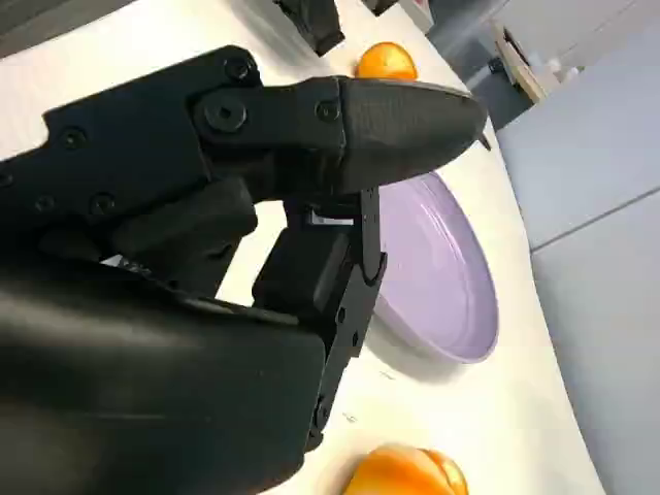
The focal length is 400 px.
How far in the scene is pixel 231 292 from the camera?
0.18m

